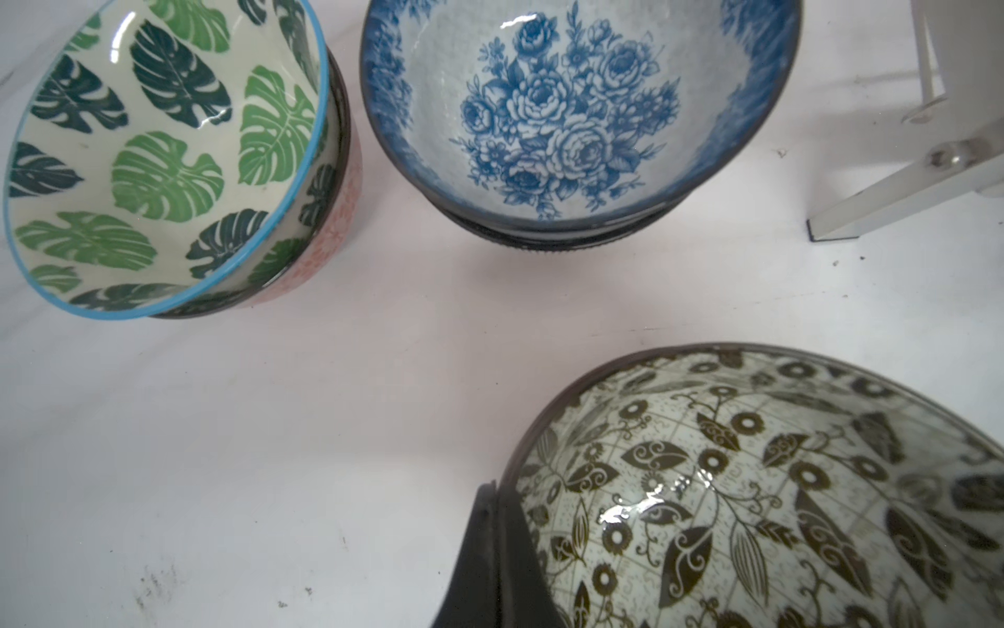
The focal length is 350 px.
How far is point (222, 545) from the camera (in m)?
0.159
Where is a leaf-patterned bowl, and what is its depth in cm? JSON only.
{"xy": [740, 485], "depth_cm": 11.6}
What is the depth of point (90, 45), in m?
0.127
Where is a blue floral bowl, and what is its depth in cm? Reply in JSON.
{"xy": [556, 116], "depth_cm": 14.1}
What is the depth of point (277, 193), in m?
0.154
